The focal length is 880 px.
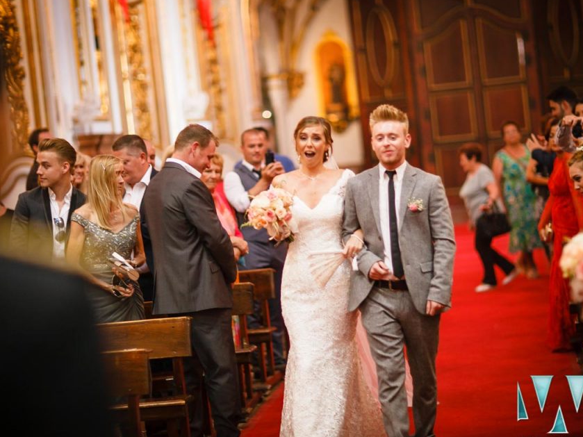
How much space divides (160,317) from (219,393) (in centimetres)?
61

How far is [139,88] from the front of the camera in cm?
1259

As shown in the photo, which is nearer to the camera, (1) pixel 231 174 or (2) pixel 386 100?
(1) pixel 231 174

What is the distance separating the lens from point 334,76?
2180 cm

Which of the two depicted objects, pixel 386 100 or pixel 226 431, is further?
pixel 386 100

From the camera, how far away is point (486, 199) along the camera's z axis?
11110 millimetres

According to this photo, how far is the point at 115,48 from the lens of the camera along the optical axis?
10397 mm

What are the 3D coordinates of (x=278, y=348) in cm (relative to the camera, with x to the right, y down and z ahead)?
(-12, 121, 814)

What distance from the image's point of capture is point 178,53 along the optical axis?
1375cm

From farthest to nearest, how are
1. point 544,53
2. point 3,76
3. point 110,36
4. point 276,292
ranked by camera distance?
point 544,53
point 110,36
point 276,292
point 3,76

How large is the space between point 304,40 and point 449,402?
1680 cm

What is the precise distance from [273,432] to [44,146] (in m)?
2.46

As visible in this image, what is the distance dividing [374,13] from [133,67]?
26.2 ft

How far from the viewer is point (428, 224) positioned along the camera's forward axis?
16.1ft

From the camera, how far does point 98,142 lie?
915cm

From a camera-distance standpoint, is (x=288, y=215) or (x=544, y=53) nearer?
(x=288, y=215)

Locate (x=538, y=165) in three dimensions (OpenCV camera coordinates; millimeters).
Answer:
(2547, -545, 9024)

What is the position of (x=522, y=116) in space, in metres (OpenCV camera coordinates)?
(4.88, -2.16, 18.48)

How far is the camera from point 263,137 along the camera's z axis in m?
8.36

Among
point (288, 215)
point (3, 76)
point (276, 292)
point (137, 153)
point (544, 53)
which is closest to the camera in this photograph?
point (3, 76)

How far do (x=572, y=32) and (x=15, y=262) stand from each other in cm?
1881

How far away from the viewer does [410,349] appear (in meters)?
4.99

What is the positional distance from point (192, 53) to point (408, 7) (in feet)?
21.2
